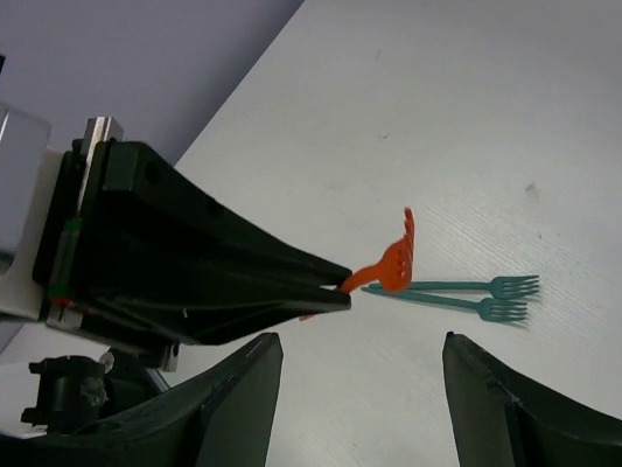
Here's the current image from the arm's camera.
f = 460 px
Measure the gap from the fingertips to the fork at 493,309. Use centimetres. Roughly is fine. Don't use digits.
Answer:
Thirty-two centimetres
